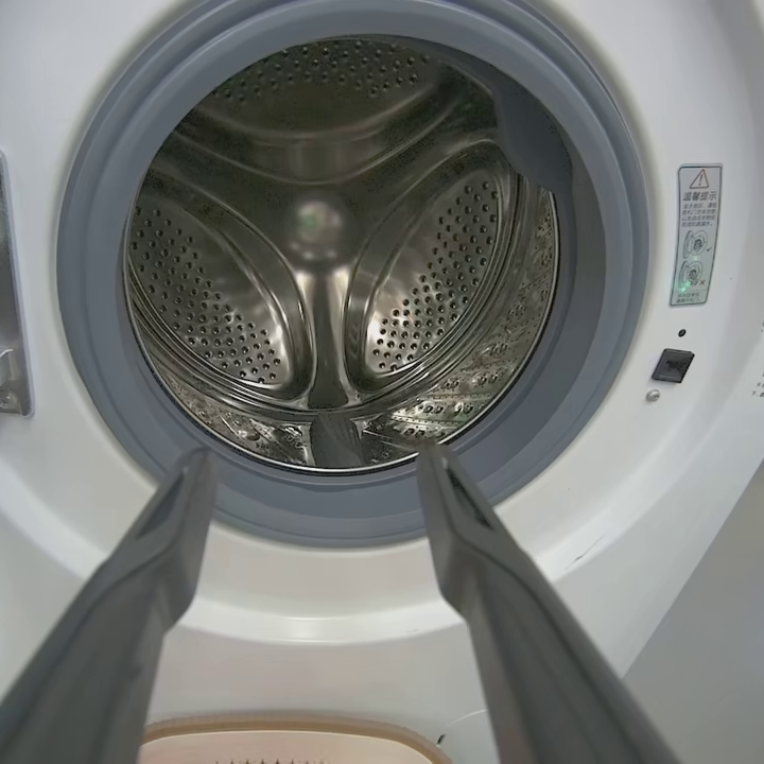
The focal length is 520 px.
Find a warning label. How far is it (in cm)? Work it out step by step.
Position in the image: (697, 176)
Edge pixels: (692, 304), (701, 165)
Span in the image = √((701 − 692)² + (304 − 165)²) = 139 px
Physical span ≈ 7.6 cm
Depth = focal length × physical span ÷ span in the image = 520 × 7.6 ÷ 139 = 28.4 cm
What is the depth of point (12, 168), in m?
0.221
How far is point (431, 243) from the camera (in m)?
0.577
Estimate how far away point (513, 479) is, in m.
0.334
